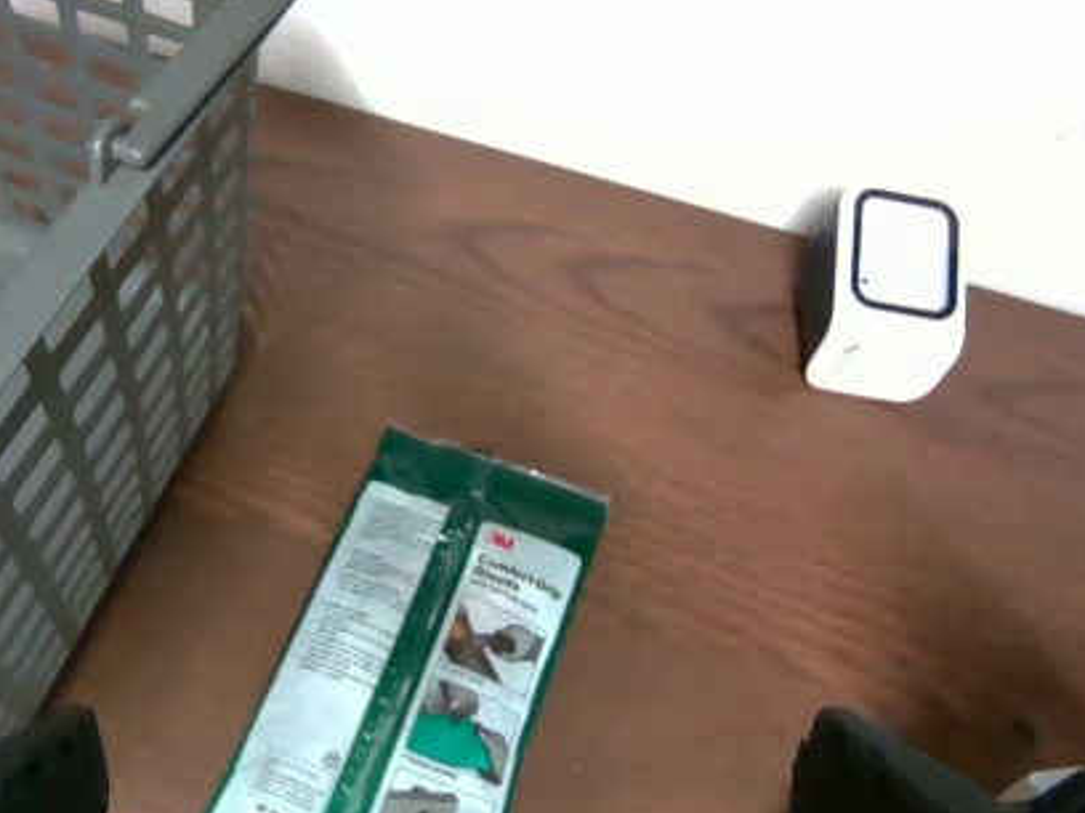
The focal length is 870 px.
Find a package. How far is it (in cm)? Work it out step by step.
Pixel: (360, 811)
Opposite edges: (274, 674), (518, 755)
Span in the image = √((518 - 274)² + (755 - 674)²) = 257 px
Real span ≈ 13.0 cm
Depth = focal length × real span / span in the image = 870 × 13.0 / 257 = 44.0 cm
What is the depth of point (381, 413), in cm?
53.5
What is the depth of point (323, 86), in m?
0.660
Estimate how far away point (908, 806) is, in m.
0.074
